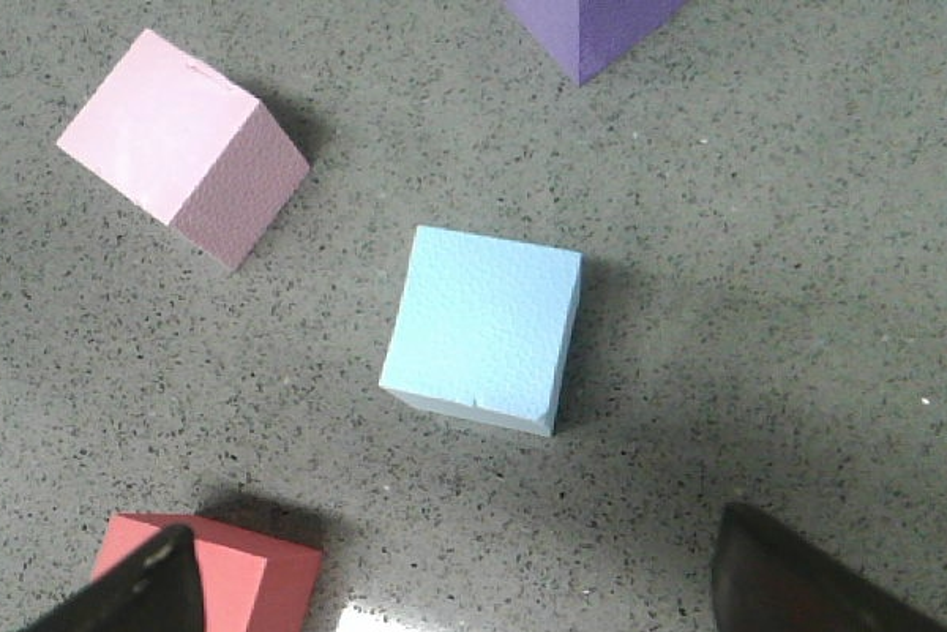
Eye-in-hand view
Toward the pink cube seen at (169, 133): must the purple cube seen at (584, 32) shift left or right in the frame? Left
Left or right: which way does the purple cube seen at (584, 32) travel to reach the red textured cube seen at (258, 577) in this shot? Left
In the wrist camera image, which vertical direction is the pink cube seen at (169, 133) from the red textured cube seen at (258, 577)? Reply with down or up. Up
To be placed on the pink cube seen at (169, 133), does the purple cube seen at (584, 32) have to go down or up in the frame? Down
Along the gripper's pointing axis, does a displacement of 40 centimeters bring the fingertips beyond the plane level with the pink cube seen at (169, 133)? Yes
